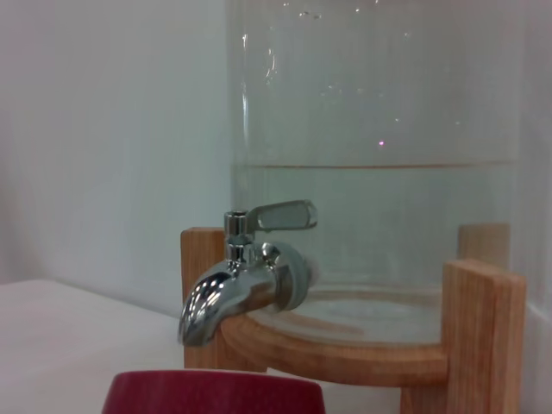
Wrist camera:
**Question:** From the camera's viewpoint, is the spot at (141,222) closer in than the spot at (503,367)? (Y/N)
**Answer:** N.

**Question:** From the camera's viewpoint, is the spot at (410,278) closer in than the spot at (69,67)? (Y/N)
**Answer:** Y.

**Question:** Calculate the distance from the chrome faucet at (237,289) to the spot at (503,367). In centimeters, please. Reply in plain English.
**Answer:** The Euclidean distance from the chrome faucet at (237,289) to the spot at (503,367) measures 10.8 cm.

